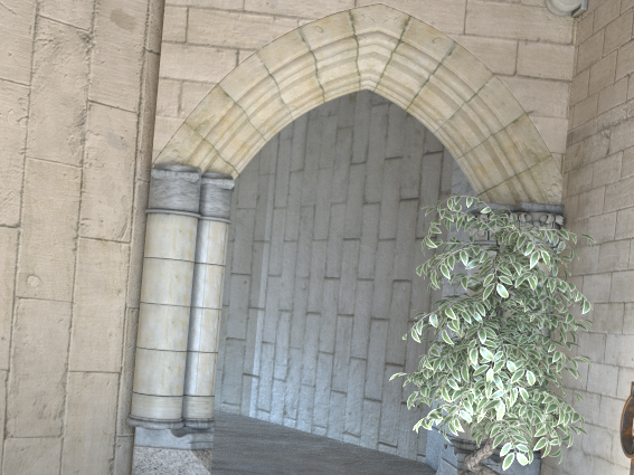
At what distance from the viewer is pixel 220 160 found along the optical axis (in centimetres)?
526

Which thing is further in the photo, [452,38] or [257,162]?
[257,162]

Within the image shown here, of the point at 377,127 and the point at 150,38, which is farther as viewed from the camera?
the point at 377,127

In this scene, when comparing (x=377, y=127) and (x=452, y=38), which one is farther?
(x=377, y=127)

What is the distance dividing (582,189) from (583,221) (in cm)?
17

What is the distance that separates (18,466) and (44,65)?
1.94m

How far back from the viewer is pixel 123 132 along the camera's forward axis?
16.8ft

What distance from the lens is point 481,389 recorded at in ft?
12.8

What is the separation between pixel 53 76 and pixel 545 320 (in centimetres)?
257

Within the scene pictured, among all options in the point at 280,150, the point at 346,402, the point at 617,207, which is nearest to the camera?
the point at 617,207

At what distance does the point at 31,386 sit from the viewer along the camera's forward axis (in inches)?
185

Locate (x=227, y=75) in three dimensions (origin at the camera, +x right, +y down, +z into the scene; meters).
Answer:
(-0.46, -0.83, 5.14)

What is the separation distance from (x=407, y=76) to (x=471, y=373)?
2.03m

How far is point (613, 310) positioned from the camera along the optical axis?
14.5 ft

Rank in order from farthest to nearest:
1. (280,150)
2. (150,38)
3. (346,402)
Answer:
(280,150) > (346,402) > (150,38)

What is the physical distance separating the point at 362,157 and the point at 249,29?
12.3 feet

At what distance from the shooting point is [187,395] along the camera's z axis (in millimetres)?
5101

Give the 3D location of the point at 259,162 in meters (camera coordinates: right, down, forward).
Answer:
(-0.59, -0.76, 10.21)

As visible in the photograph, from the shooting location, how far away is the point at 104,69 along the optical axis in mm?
5021

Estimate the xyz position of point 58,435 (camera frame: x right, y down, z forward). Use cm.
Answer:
(-129, 98, 480)

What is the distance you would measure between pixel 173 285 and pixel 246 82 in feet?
3.64

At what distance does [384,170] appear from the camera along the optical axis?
8.54 meters

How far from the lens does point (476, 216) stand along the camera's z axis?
541 cm
